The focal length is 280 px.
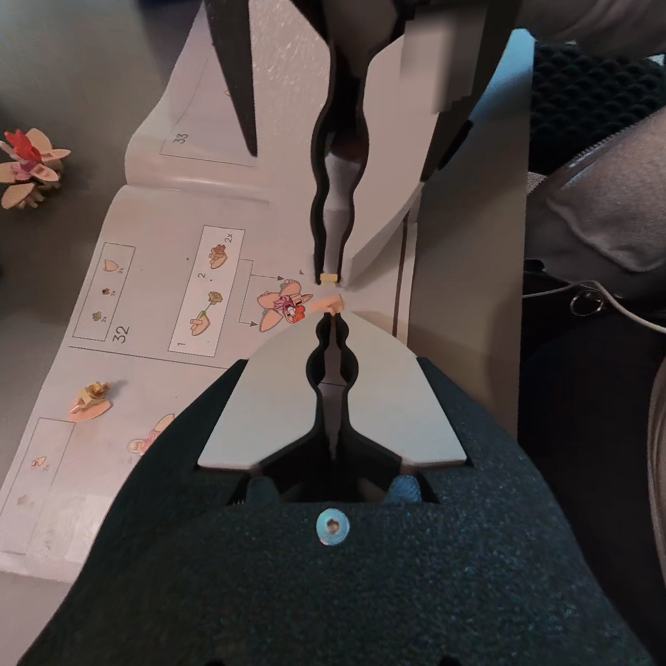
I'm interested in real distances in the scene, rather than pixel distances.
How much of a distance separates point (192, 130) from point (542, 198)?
11.16 inches

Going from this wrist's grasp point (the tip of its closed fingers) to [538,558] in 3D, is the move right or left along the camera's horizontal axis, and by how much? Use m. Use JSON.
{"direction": "right", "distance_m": 0.035}

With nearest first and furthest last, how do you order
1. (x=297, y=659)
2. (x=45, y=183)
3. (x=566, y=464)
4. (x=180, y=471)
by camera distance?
1. (x=297, y=659)
2. (x=180, y=471)
3. (x=45, y=183)
4. (x=566, y=464)

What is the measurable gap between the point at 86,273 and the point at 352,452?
0.18 m

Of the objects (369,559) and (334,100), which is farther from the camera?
(334,100)

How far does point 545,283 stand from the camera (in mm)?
284

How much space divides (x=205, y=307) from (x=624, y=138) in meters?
0.29

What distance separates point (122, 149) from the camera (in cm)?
17.8

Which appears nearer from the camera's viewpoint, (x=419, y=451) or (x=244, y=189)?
(x=419, y=451)

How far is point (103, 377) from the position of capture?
0.464 ft

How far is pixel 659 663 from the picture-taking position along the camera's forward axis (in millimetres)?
149

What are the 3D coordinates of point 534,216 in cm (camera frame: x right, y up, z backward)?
(19.1, 11.0, -26.5)

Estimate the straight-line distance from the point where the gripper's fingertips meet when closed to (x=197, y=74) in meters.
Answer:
0.20

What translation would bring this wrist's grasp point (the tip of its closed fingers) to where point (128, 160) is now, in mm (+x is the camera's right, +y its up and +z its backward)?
(-123, 95, -23)

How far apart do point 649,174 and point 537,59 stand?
0.505ft

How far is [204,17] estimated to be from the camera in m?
0.21

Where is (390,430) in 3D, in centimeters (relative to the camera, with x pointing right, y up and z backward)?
(1.5, -2.5, -7.1)

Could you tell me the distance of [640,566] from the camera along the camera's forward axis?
0.15 m

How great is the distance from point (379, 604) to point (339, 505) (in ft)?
0.05

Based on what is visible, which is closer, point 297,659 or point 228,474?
point 297,659

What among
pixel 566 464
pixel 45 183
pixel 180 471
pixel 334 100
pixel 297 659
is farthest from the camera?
pixel 566 464

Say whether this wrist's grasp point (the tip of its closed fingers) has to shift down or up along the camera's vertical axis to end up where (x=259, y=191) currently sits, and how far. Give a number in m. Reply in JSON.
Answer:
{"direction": "up", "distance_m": 0.076}

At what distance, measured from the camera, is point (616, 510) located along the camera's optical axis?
16.3 centimetres

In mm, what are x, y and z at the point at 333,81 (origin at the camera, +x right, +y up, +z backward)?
(0, 82, -91)

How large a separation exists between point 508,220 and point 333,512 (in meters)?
0.18

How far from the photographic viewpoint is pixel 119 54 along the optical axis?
7.82 inches

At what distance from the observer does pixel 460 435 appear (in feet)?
0.23
